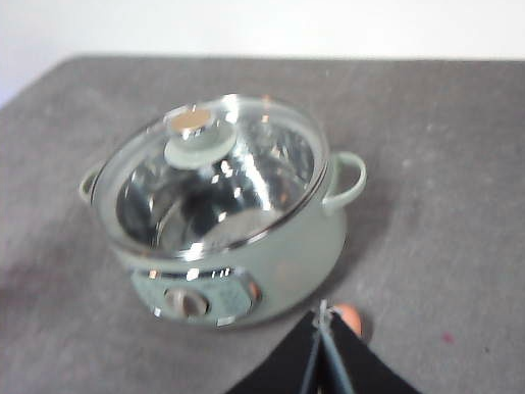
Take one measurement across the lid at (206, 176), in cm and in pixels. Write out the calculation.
True size ≈ 23.4 cm
Edges: (97, 212), (325, 139)
Apparent size = √((325 - 97)² + (212 - 139)²) = 239 px
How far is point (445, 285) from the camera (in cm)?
48.3
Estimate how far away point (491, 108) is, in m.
0.663
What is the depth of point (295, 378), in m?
0.089
